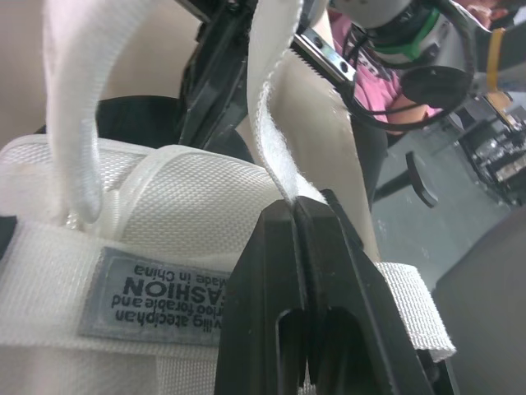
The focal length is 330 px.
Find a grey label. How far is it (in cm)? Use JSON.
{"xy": [143, 299], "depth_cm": 7.5}
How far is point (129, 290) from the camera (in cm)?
7.4
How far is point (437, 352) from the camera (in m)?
0.094
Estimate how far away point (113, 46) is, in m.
0.071
